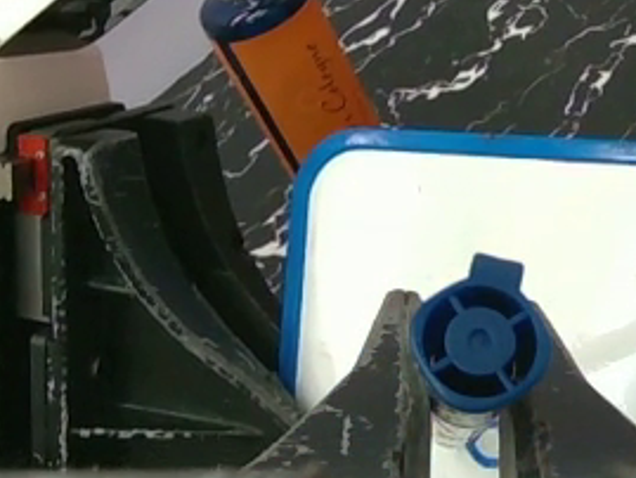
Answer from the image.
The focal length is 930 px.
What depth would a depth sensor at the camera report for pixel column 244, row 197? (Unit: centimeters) 57.7
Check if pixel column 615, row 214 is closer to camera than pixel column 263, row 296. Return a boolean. true
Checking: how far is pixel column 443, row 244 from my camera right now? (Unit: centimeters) 24.4
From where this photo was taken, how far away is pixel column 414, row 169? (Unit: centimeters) 24.8
